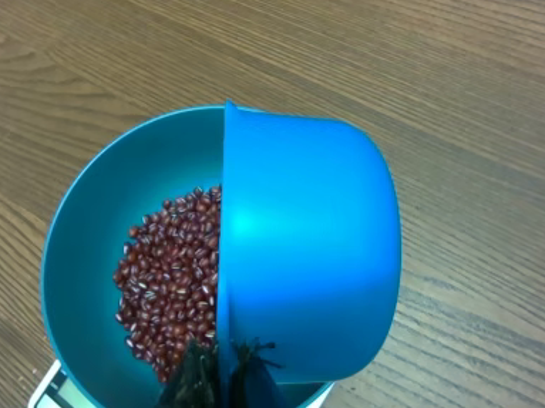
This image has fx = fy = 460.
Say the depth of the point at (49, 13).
43.0 cm
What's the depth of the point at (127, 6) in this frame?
42.4 cm
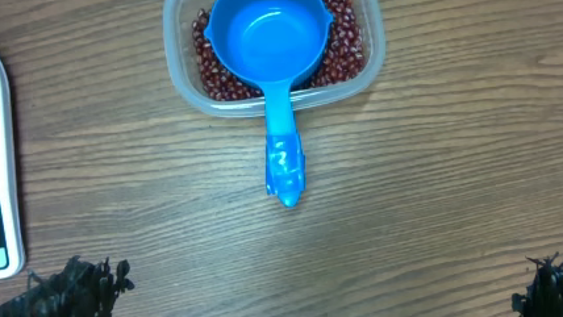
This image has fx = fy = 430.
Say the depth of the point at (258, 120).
38.1 cm
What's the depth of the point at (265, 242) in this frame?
37.4 cm
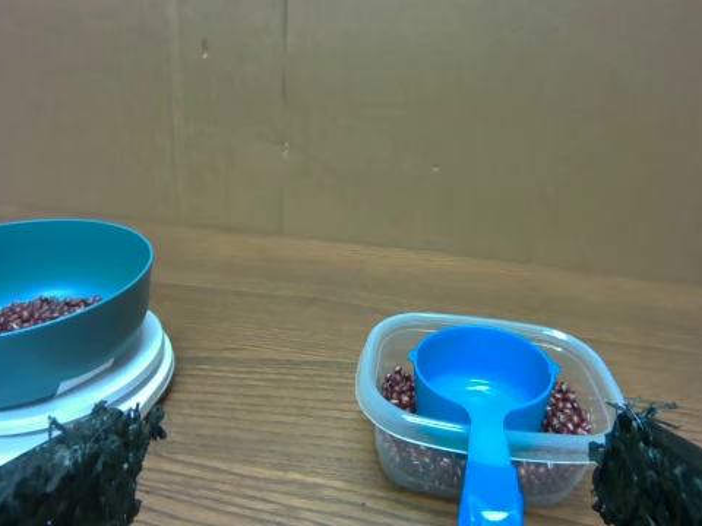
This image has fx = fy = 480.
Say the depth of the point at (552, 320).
48.8 cm
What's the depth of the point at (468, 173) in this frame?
58.4 cm
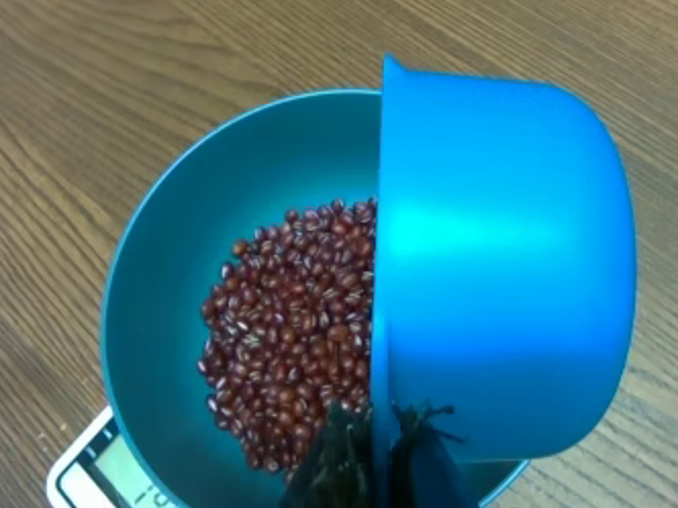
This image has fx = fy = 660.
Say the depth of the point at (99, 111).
39.9 cm
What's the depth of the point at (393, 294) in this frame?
8.8 cm
